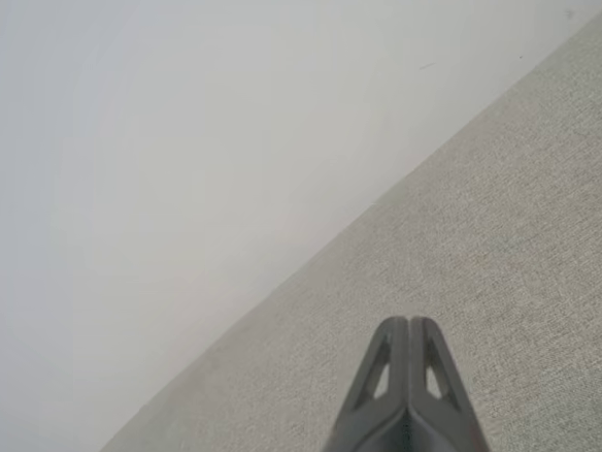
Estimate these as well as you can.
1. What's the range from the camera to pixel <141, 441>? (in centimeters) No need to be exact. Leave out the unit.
54
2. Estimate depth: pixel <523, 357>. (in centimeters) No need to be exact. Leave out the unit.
20
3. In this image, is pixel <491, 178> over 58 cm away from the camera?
No.
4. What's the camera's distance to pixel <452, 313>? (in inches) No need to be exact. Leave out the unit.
10
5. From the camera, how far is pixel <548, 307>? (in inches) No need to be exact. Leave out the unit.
8
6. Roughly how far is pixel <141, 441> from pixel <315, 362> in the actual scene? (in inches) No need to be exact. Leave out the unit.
11
